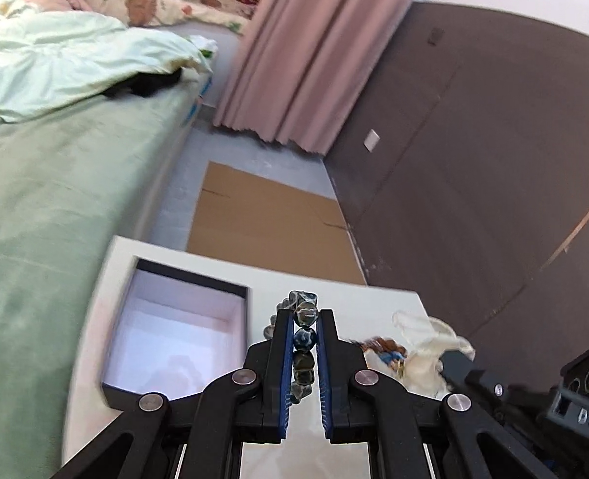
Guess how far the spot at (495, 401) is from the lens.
0.112 meters
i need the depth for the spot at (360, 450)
0.237 meters
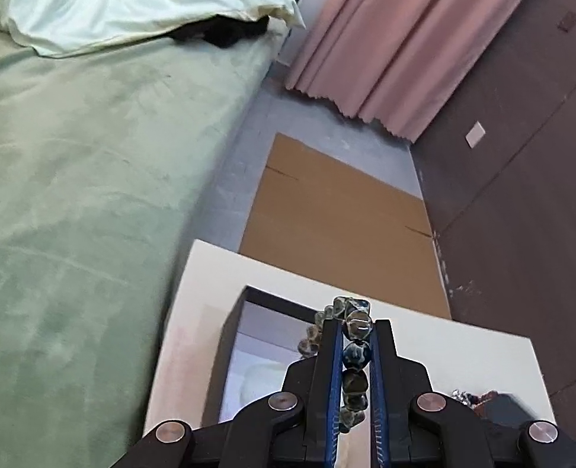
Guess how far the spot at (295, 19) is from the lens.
0.705 meters
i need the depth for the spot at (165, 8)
0.525 meters
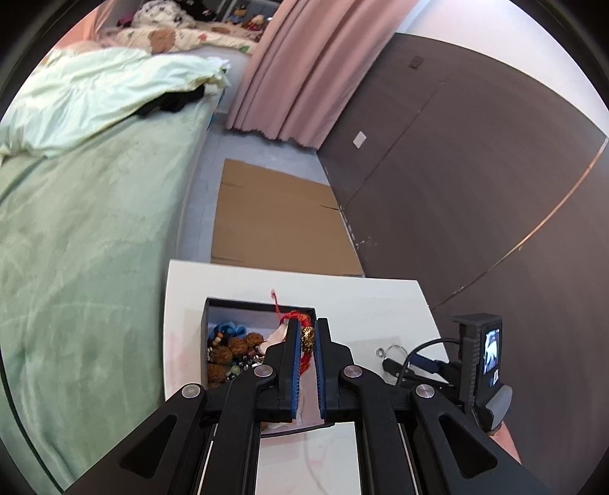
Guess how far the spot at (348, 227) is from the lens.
1.254 meters
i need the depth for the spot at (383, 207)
1.033 meters
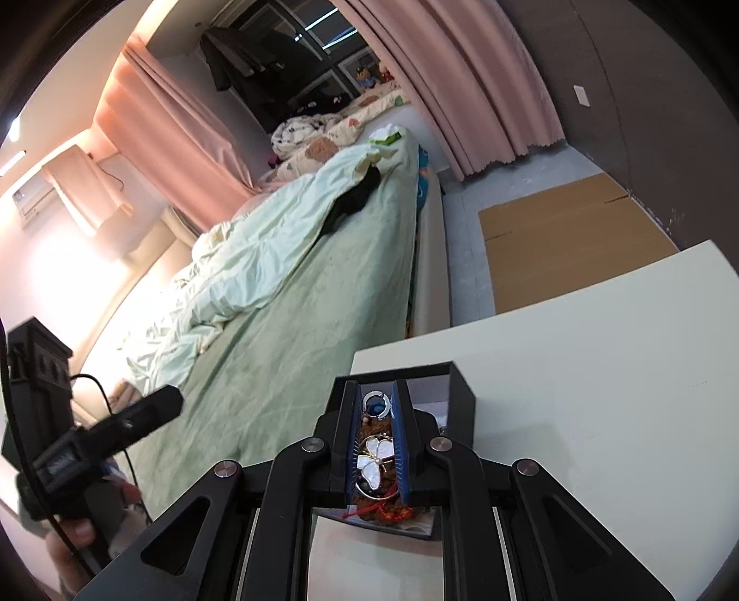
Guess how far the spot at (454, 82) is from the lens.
0.975 meters
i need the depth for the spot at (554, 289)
0.723 meters
